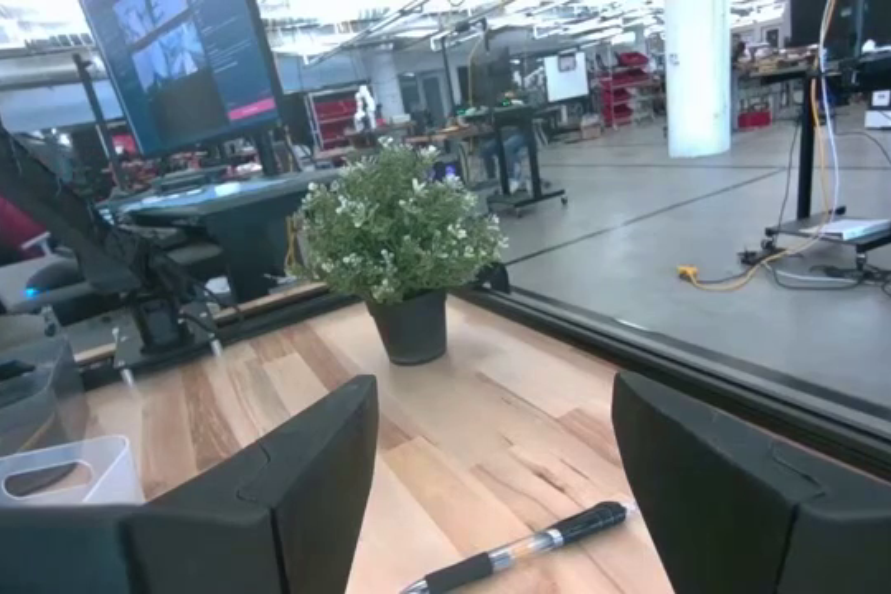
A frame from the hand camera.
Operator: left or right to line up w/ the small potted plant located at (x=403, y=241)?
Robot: left
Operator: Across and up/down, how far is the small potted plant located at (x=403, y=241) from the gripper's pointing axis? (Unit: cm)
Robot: left 4.6 and down 6.2
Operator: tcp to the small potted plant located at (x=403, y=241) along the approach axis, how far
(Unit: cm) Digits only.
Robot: 36.0
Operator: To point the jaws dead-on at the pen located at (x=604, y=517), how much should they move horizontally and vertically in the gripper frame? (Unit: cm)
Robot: right 8.3 and down 17.3
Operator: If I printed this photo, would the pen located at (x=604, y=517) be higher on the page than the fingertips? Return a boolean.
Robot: false
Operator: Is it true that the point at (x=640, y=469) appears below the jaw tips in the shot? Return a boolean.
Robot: true
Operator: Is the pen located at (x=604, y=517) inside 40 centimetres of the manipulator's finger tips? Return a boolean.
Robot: true
